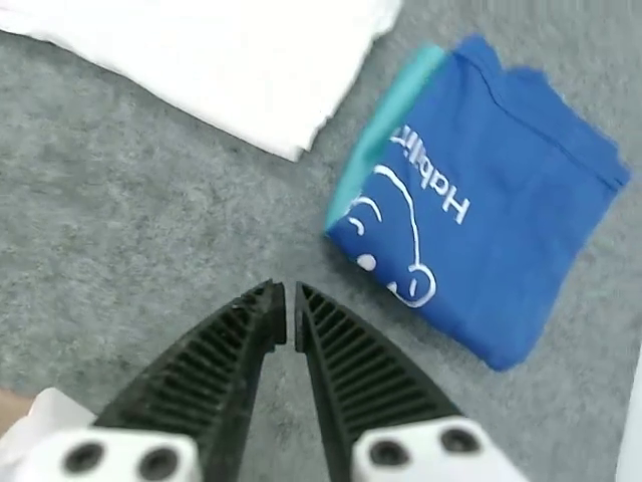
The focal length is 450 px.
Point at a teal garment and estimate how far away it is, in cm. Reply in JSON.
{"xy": [393, 105], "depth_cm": 28.9}
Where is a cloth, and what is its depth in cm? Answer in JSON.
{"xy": [487, 191], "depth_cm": 30.4}
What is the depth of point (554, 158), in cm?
31.4
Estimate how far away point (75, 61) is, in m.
0.221
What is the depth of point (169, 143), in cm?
23.9
